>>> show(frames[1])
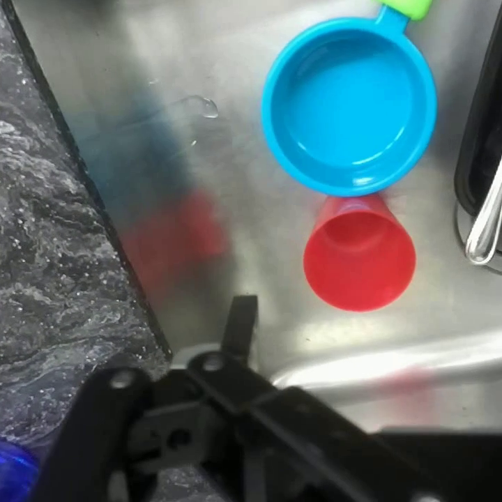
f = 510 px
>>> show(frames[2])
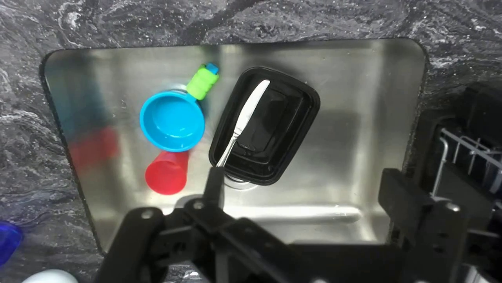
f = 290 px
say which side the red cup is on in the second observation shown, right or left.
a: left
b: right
a
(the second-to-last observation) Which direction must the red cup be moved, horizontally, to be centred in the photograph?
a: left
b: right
a
